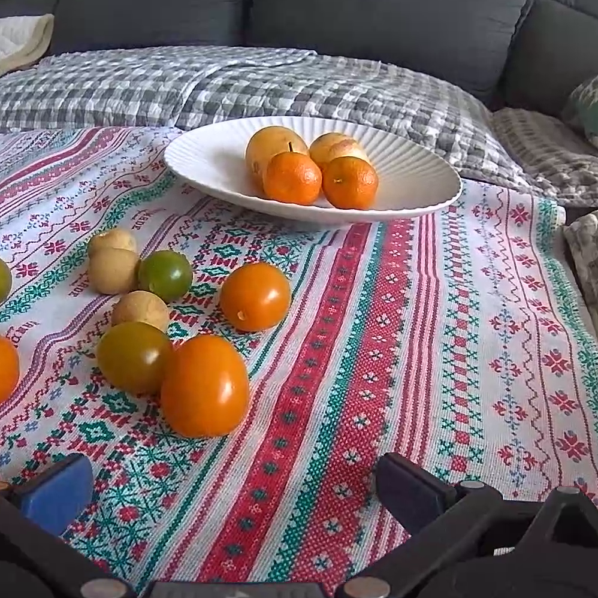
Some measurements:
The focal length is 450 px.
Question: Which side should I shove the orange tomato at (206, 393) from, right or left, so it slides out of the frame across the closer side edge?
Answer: Right

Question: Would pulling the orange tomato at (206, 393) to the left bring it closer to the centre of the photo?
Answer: No

